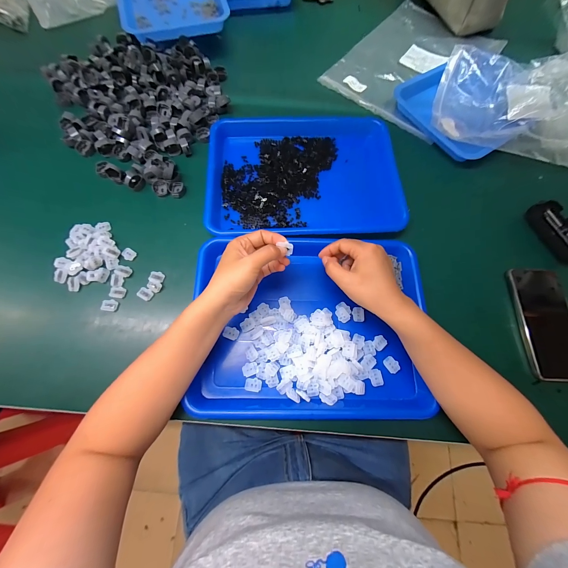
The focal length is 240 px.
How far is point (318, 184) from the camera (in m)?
0.410
